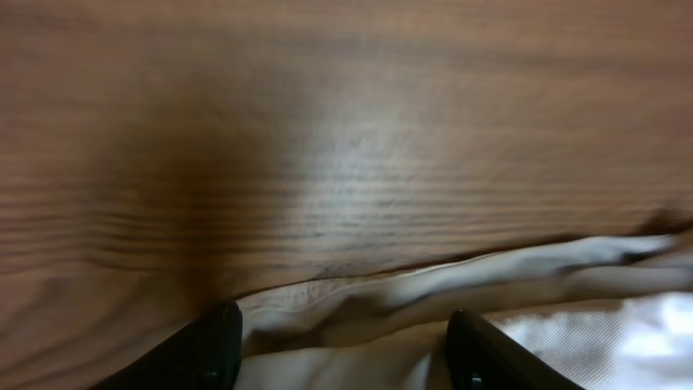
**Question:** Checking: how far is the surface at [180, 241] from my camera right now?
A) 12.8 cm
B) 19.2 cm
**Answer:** A

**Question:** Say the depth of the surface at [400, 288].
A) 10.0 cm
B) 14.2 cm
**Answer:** B

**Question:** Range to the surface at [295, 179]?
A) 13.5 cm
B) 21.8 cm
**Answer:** A

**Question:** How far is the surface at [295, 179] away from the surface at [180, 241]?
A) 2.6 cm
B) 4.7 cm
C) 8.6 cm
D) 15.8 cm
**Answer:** B

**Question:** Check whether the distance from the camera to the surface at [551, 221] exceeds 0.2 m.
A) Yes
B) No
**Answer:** B

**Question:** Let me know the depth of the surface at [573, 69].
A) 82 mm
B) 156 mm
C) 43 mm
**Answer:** B

